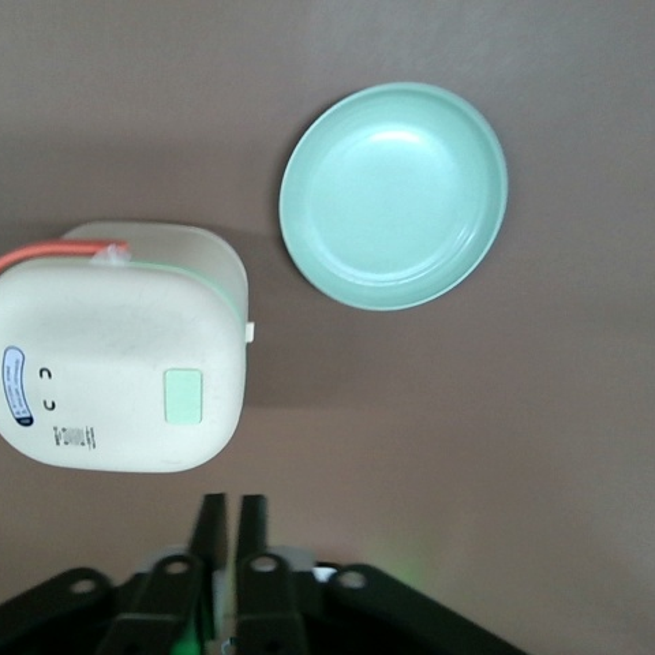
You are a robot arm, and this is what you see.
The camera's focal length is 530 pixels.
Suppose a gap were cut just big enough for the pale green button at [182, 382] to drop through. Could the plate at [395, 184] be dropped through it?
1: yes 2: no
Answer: 2: no
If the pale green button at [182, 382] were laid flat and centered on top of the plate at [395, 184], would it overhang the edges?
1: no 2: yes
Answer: 1: no
